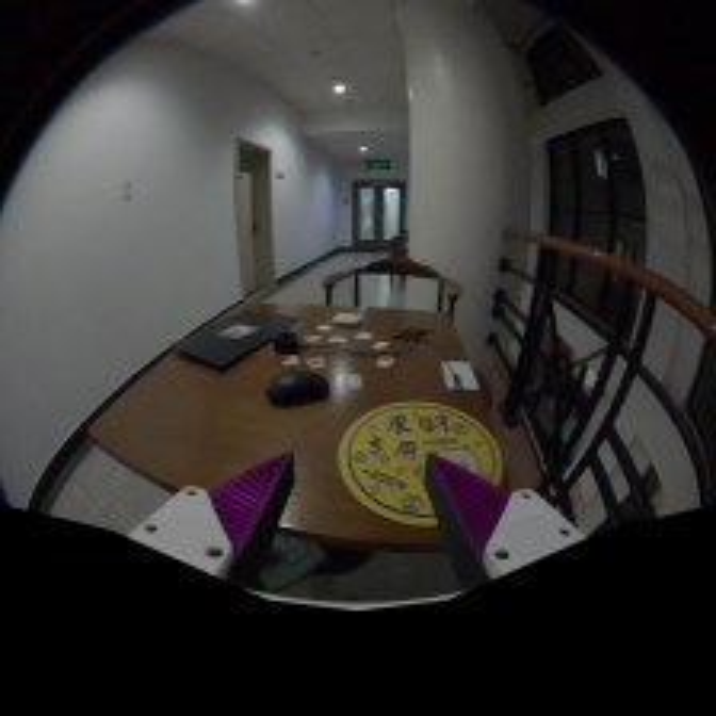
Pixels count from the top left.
Q1. Which is nearest the camera out of the dark laptop at 231,340 and the brown round table at 193,410?
A1. The brown round table.

Q2. Which is nearest the camera out of the dark mouse at 295,388 and the round yellow mat at 397,458?
A2. The round yellow mat.

Q3. Which is nearest the camera out of the spot at pixel 282,490 and the chair at 394,266?
A3. The spot at pixel 282,490.

Q4. Which is nearest the camera out of the spot at pixel 225,228 and the spot at pixel 509,193?
A4. The spot at pixel 509,193.

Q5. Which is nearest the camera out of the spot at pixel 484,353 and the spot at pixel 244,186?
A5. The spot at pixel 484,353.

Q6. Which is nearest the camera out of the spot at pixel 298,263 and the spot at pixel 436,209?
A6. The spot at pixel 436,209.

